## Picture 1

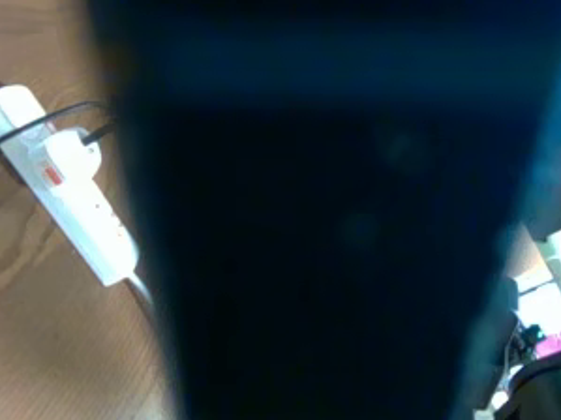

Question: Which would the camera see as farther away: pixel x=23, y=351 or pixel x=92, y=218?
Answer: pixel x=92, y=218

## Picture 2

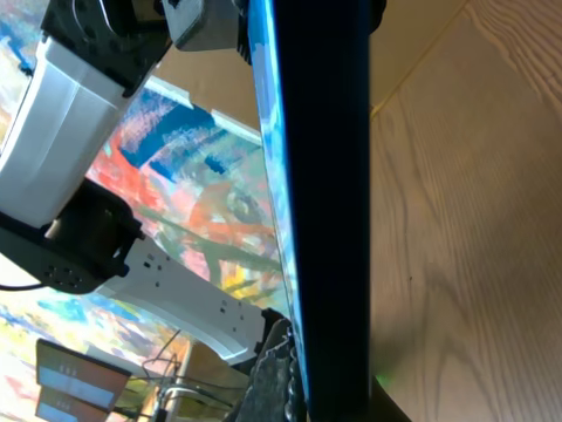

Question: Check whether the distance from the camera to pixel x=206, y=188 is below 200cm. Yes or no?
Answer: yes

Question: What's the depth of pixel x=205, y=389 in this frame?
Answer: 146.1cm

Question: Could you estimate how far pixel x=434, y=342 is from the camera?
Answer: 42.1cm

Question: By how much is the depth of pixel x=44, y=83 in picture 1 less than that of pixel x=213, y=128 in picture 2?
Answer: 29.4cm

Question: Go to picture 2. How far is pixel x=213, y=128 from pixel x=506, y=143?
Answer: 68.4cm

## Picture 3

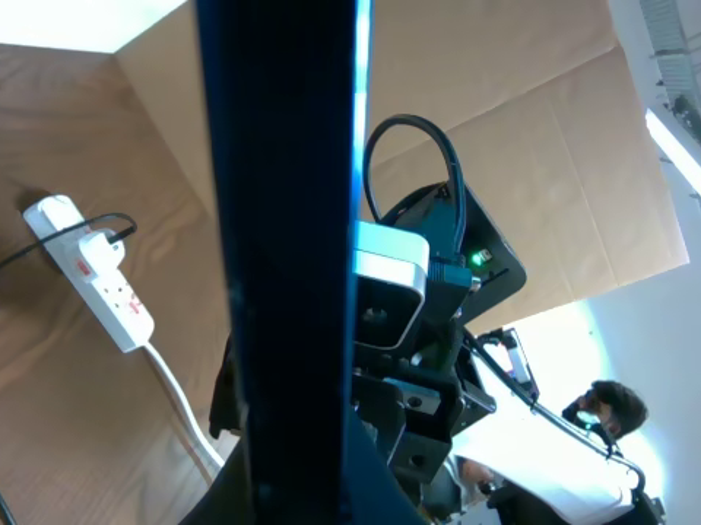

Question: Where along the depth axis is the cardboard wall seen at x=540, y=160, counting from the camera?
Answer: 83.3cm

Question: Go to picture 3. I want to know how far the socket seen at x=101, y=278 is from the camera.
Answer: 53.6cm

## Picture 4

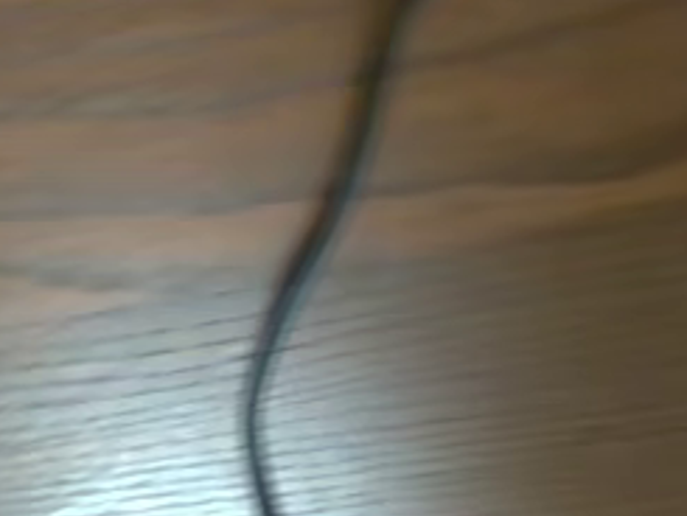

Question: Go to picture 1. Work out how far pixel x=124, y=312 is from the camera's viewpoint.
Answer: 60.7cm

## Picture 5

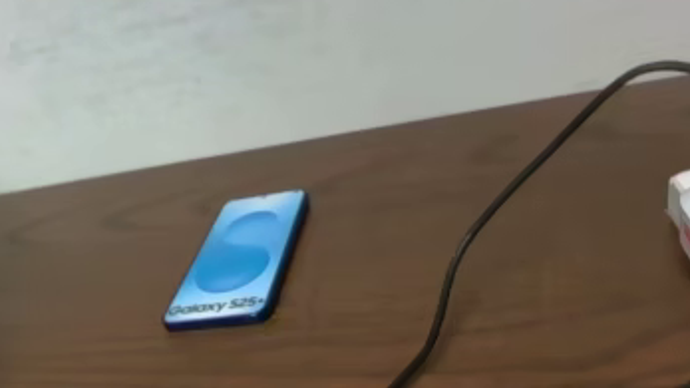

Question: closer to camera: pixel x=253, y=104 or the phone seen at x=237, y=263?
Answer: the phone seen at x=237, y=263

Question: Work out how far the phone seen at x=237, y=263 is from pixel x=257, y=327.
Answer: 6.4cm

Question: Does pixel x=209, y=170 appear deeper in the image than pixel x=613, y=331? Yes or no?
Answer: yes

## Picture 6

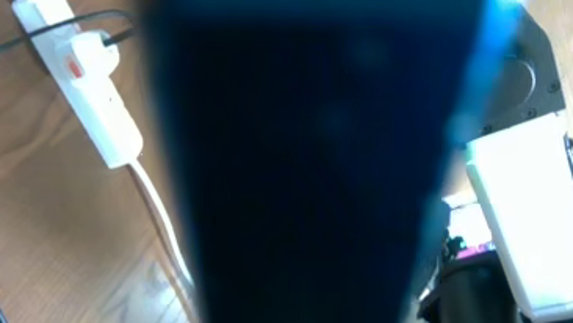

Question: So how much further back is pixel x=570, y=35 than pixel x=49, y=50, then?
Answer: 28.5cm

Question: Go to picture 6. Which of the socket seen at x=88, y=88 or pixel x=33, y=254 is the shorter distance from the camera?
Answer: pixel x=33, y=254

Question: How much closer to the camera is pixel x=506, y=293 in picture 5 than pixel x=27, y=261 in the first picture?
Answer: 15.6cm

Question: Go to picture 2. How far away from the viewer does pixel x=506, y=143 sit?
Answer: 44.3cm

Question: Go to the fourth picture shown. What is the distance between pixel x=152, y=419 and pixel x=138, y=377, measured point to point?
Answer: 1.3cm

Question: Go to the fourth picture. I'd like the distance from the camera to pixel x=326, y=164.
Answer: 22.7cm

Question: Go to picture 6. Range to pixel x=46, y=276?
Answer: 45.8cm

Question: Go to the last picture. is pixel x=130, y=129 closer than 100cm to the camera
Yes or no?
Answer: yes

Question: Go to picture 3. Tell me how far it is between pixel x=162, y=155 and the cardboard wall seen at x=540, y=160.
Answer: 67.3cm

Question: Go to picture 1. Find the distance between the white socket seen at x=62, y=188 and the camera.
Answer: 55.8cm

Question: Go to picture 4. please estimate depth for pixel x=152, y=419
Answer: 24.2cm

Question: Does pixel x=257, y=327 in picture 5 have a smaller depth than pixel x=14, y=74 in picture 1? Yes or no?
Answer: yes

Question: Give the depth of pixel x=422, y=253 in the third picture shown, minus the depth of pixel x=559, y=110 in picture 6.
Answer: -9.9cm

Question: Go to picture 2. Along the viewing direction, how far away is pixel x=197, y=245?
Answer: 124.5cm

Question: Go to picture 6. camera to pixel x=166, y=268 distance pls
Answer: 63.1cm

